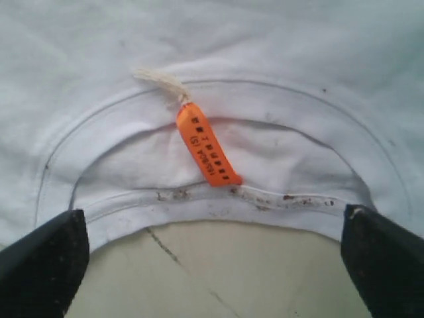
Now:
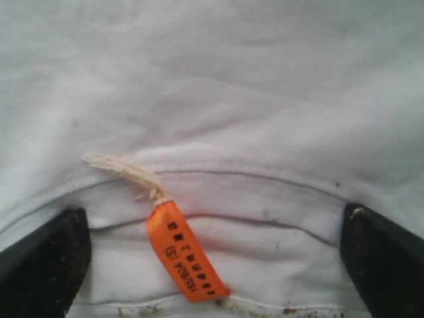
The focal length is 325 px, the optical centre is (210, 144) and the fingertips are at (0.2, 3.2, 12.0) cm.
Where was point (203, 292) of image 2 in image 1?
[220, 176]
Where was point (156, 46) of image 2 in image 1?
out of view
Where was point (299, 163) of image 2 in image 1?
[294, 72]
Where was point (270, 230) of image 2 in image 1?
[273, 131]
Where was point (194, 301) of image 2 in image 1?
[213, 185]
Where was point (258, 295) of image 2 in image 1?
[263, 184]
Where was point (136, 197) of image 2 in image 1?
[169, 104]
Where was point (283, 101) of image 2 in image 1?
[279, 20]
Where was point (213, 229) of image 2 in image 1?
[228, 129]
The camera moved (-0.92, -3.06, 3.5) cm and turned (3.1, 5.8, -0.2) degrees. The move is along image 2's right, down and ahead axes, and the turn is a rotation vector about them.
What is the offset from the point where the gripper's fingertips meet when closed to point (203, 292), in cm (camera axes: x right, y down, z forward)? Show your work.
Same point in image 1: (220, 176)
Lens distortion: small
With the camera's turn undone = (220, 176) rotated by (-3.1, -5.8, 0.2) degrees = (187, 194)
Disparity in y = 194 - 292 = -98 px
Pixels from centre = 194 - 144 = 50 px
Depth = (focal length × move down - pixels from centre × move ahead) / disparity = (325 × (-3.06) - 50 × 3.5) / (-98) = (-994.5 - 175) / (-98) = -1169.5 / (-98) = 11.9 cm
Right of the camera = (x - centre x) × depth / focal length = (203 - 210) × 11.9 / 325 = -0.3 cm
Down from the camera = (y - centre y) × depth / focal length = (292 - 144) × 11.9 / 325 = 5.4 cm
From the fingertips = (right, down, depth) - fingertips = (-0.3, 5.4, 11.9) - (0.2, 3.2, 12.0) = (-0.5, 2.2, -0.1) cm
Between the fingers? no
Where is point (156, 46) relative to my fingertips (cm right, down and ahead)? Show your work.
Same point in image 1: out of view, so can't triangulate
Depth by eye ≈ 10.4 cm
Right of the camera = (x - centre x) × depth / focal length = (156 - 210) × 10.4 / 325 = -1.7 cm
Down from the camera = (y - centre y) × depth / focal length = (46 - 144) × 10.4 / 325 = -3.1 cm
From the fingertips = (right, down, depth) - fingertips = (-1.7, -3.1, 10.4) - (0.2, 3.2, 12.0) = (-1.9, -6.3, -1.6) cm
Between the fingers? no
